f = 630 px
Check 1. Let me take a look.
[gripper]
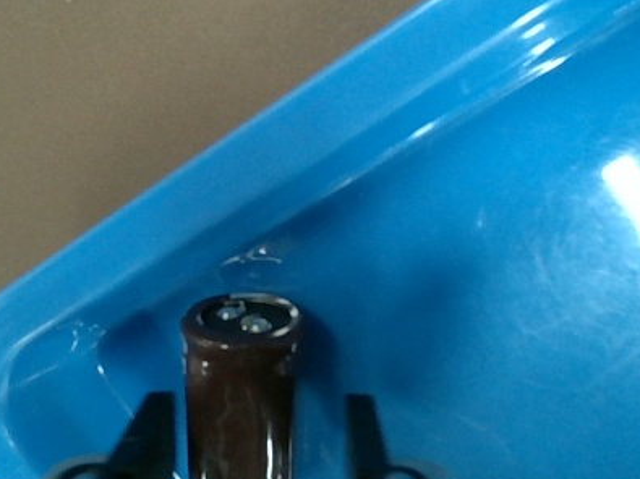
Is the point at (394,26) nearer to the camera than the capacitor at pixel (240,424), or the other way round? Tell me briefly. The point at (394,26) is closer to the camera.
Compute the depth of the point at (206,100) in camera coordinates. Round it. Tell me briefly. The point at (206,100) sits about 6 inches away.
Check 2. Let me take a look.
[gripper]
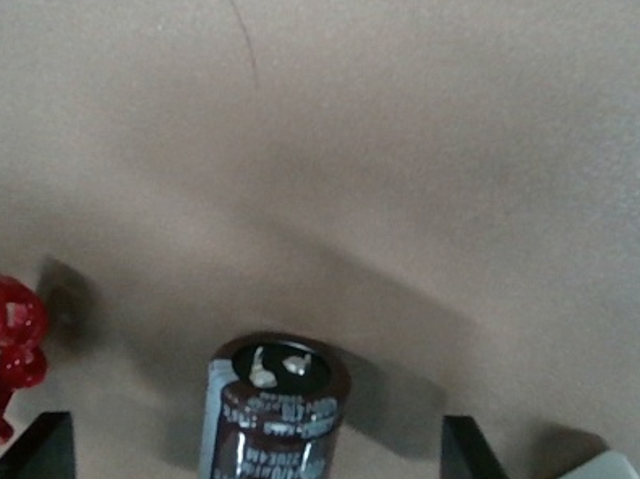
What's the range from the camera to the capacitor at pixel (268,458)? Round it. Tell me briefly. Approximately 5 inches.
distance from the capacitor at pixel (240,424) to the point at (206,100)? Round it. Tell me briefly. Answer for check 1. About 3 inches apart.
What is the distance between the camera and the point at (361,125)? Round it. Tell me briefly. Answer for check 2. Roughly 5 inches.
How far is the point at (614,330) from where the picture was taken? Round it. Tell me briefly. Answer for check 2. It's roughly 6 inches from the lens.
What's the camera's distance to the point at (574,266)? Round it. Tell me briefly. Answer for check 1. Around 6 inches.
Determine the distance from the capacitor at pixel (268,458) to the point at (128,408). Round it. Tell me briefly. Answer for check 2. Around 2 inches.
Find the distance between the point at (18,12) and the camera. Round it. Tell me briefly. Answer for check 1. It's about 6 inches away.
